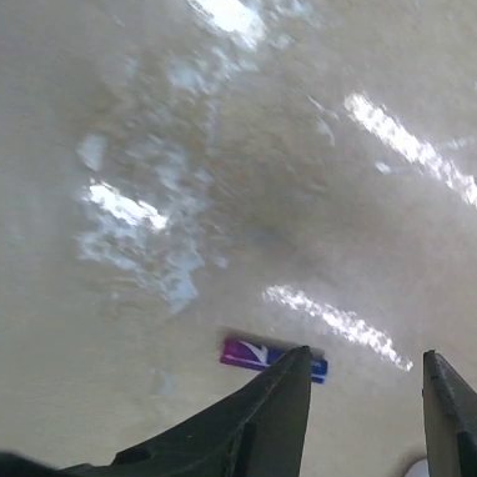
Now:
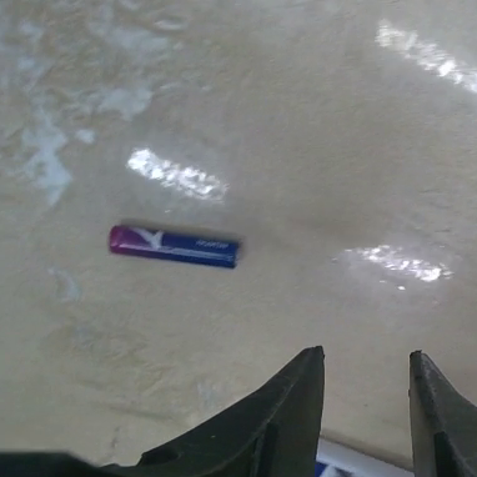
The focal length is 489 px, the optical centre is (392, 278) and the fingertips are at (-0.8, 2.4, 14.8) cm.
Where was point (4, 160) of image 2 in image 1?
[143, 274]
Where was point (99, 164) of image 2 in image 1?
[224, 285]
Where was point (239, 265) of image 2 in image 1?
[327, 381]
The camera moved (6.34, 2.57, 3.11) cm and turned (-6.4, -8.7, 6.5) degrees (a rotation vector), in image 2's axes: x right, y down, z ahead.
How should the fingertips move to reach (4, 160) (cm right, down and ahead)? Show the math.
Same point in image 1: (143, 274)
Lens distortion: small
Without the rotation = (143, 274) rotated by (6.4, 8.7, -6.5) degrees = (228, 244)
Shift in x = 228 − 4 = 224 px
Pixels from centre = 228 − 392 = -164 px
Depth = (focal length × move right − pixels from centre × move ahead) / shift = (489 × 6.34 − (-164) × 3.11) / 224 = (3100.26 − (-510.04)) / 224 = 3610.3 / 224 = 16.1 cm
Right of the camera ≈ -13.0 cm
Down from the camera ≈ -4.0 cm
From the fingertips = (right, down, depth) − fingertips = (-13.0, -4.0, 16.1) − (-0.8, 2.4, 14.8) = (-12.2, -6.4, 1.3) cm
If I closed now, would that point be between the fingertips? no
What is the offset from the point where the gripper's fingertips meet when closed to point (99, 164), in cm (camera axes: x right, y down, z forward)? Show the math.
Same point in image 1: (224, 285)
Lens distortion: small
Without the rotation = (224, 285) rotated by (6.4, 8.7, -6.5) degrees = (302, 245)
Shift in x = 302 − 99 = 203 px
Pixels from centre = 302 − 392 = -90 px
Depth = (focal length × move right − pixels from centre × move ahead) / shift = (489 × 6.34 − (-90) × 3.11) / 203 = (3100.26 − (-279.9)) / 203 = 3380.16 / 203 = 16.7 cm
Right of the camera ≈ -10.2 cm
Down from the camera ≈ -4.0 cm
From the fingertips = (right, down, depth) − fingertips = (-10.2, -4.0, 16.7) − (-0.8, 2.4, 14.8) = (-9.4, -6.4, 1.9) cm
If I closed now, would that point be between the fingertips? no
